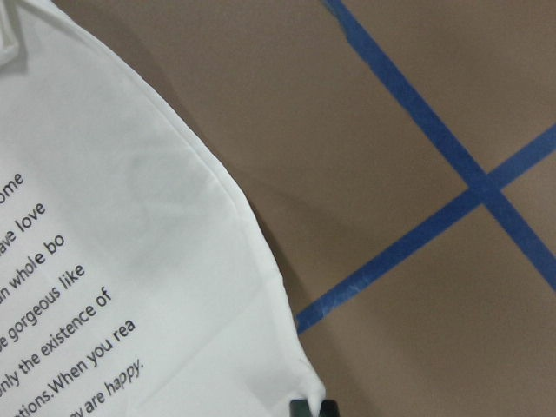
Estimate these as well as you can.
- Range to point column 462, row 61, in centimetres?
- Looks like 19.4cm.
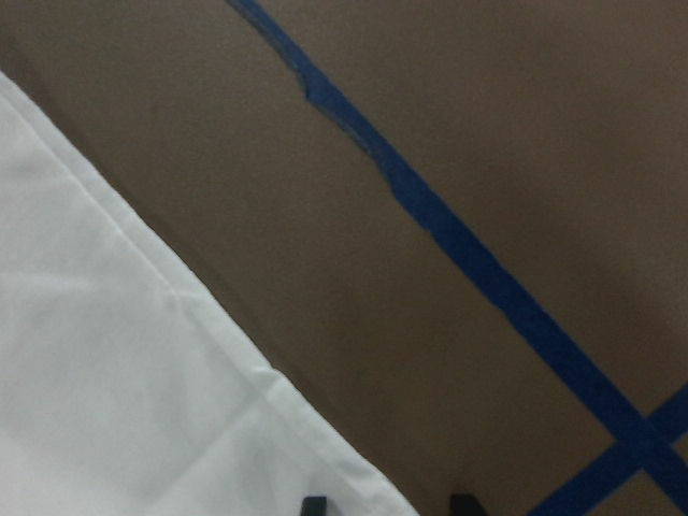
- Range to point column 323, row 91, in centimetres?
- Looks like 15.6cm.
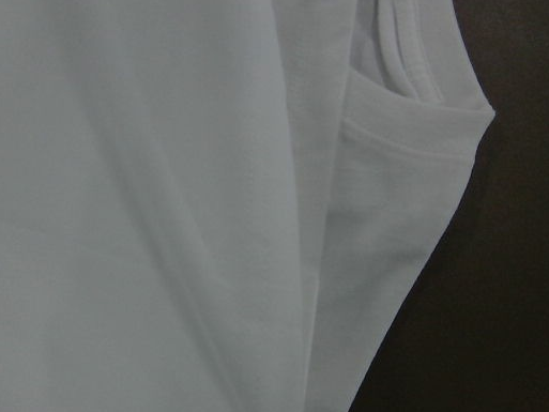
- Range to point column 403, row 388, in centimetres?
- Looks like 21.1cm.
